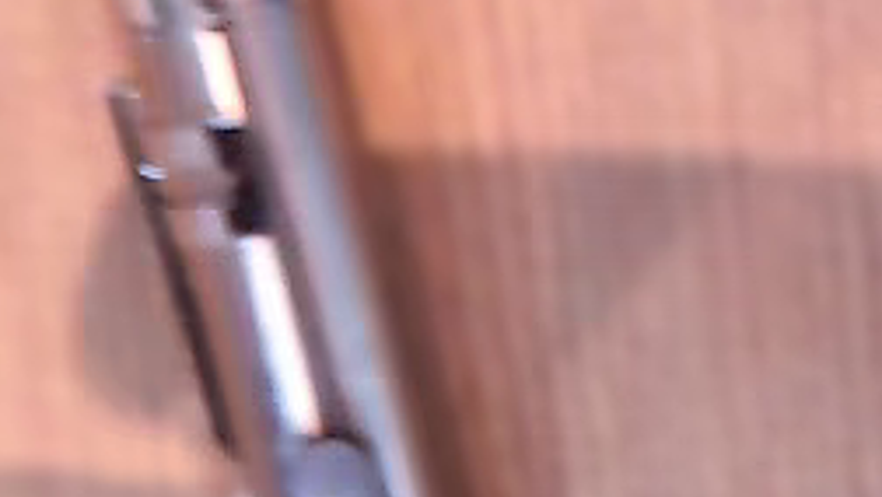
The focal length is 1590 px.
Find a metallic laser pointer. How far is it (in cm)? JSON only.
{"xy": [225, 124], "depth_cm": 12.9}
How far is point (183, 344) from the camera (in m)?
0.147
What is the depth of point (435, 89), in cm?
14.5
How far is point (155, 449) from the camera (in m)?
0.150
